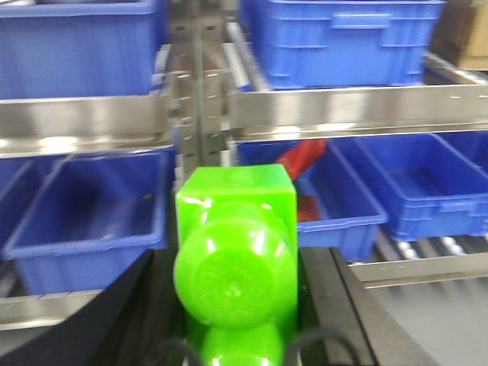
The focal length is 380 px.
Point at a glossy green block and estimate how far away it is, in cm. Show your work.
Location: (236, 284)
Edges: (175, 265), (296, 265)
Size in pixels = 296 − 175 = 121 px
Physical size ≈ 3.1 cm
Depth = focal length × physical size / size in pixels = 380 × 3.1 / 121 = 9.7 cm
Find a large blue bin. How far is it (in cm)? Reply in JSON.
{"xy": [364, 216], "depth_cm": 102.2}
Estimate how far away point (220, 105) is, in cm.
75.6
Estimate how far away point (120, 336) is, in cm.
8.1
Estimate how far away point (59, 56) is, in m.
0.653
